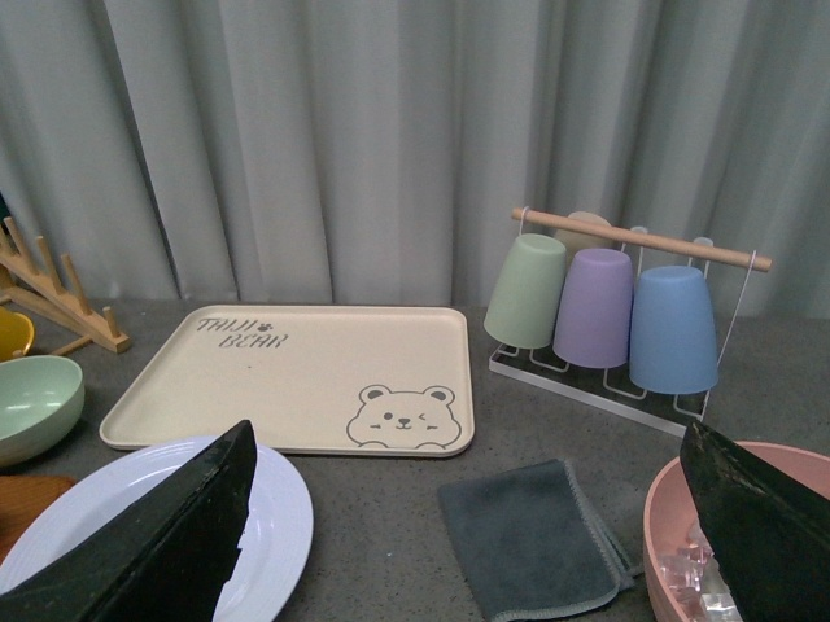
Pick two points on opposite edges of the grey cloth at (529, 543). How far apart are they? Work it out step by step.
True span: about 12.1 cm
Endpoints: (461, 566), (601, 520)
Span in pixels = sqrt((601 - 461)^2 + (566 - 520)^2) = 147 px
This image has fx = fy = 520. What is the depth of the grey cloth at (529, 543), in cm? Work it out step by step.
Distance = focal length * true span / span in pixels = 520 * 12.1 / 147 = 42.8 cm
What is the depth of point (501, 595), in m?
0.37
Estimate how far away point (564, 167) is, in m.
0.68
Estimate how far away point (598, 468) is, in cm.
48.1
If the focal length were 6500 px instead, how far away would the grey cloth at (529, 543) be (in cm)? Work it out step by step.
Distance = focal length * true span / span in pixels = 6500 * 12.1 / 147 = 535.0 cm
